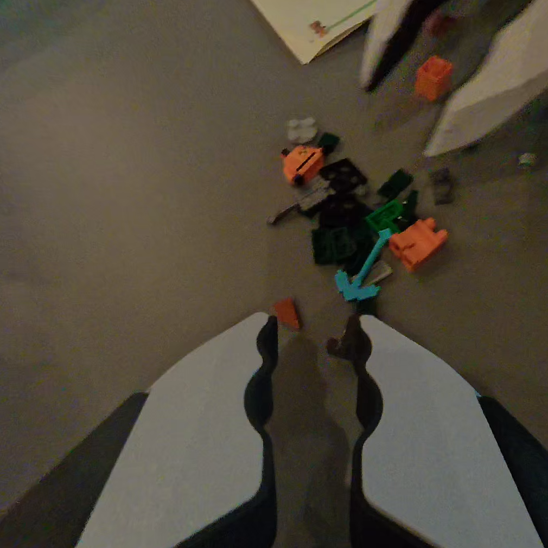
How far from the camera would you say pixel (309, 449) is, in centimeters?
It's about 15.4 cm away.
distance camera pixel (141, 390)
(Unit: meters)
Around 0.180 m.
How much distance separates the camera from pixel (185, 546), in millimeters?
Around 59 mm.
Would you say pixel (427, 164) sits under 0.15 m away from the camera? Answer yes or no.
no
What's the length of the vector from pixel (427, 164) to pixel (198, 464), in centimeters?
approx 18.0 cm
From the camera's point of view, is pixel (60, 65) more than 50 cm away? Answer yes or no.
no
